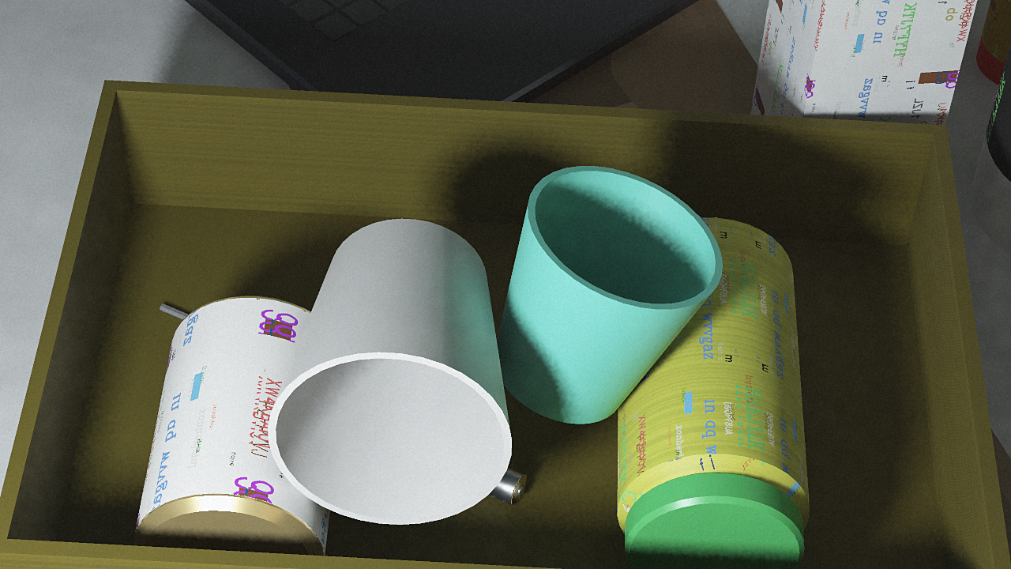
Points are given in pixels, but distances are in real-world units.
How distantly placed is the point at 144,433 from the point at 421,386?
13.1cm

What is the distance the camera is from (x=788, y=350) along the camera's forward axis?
2.896 ft

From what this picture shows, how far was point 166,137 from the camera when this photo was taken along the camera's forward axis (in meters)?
0.980

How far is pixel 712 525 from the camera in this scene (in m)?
0.826

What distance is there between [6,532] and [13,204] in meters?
0.261

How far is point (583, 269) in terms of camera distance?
0.879 m

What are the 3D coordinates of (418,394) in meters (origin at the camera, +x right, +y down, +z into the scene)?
(-0.036, 0.045, 0.870)

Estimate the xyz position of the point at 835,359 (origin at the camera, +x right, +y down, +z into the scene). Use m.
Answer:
(0.148, 0.034, 0.961)

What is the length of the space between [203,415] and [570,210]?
0.167 metres

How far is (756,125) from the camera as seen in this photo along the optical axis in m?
0.959

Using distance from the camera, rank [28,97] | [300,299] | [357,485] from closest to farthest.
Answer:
[357,485]
[300,299]
[28,97]

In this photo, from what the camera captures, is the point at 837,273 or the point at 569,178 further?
the point at 837,273

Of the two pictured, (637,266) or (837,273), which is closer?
(637,266)

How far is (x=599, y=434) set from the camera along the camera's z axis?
3.043 ft

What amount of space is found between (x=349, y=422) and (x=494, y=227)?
18.6 centimetres

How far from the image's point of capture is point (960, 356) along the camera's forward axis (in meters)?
0.879

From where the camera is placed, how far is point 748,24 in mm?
1123
